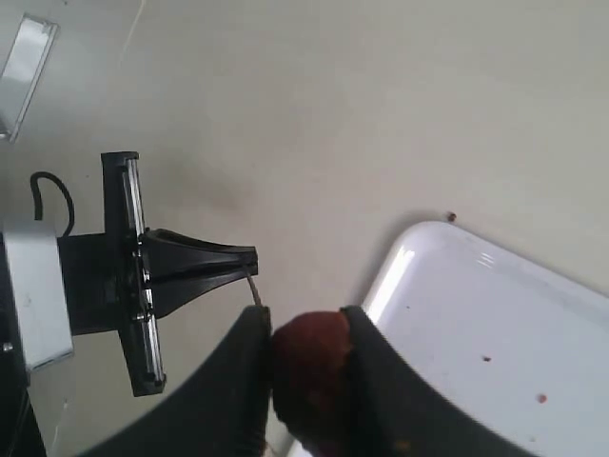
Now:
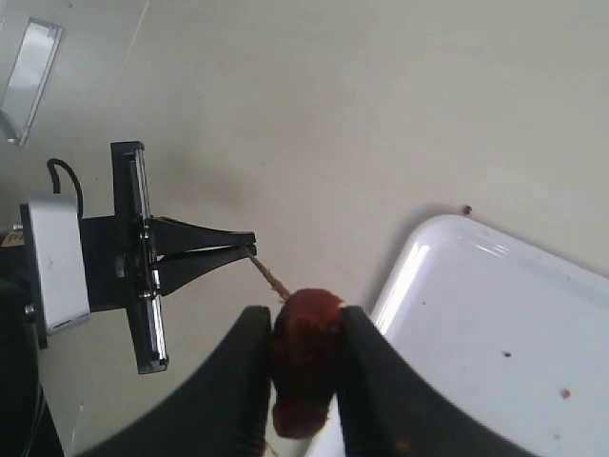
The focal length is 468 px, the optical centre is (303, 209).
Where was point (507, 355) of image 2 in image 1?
[487, 359]
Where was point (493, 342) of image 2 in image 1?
[474, 346]
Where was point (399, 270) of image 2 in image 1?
[384, 275]
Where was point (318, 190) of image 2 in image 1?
[308, 194]
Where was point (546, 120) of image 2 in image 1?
[530, 132]
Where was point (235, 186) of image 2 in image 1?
[226, 188]
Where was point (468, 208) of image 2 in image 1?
[453, 216]
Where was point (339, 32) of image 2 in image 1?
[332, 40]
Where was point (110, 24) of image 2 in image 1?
[106, 23]
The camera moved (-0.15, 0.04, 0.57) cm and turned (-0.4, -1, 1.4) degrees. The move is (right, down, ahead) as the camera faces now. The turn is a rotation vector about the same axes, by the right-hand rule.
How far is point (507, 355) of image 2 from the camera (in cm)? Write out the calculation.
In image 1: (487, 359)
Lens distortion: small
With the camera's turn undone = (487, 359) rotated by (0.4, 1, -1.4) degrees = (500, 352)
Disparity in x = 500 - 507 = -7 px, too small to triangulate
Estimated depth ~ 26.6 cm
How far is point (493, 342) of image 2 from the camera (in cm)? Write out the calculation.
In image 1: (474, 346)
Lens distortion: small
With the camera's turn undone = (474, 346) rotated by (0.4, 1, -1.4) degrees = (486, 339)
Disparity in x = 486 - 493 = -7 px, too small to triangulate
Estimated depth ~ 27.3 cm
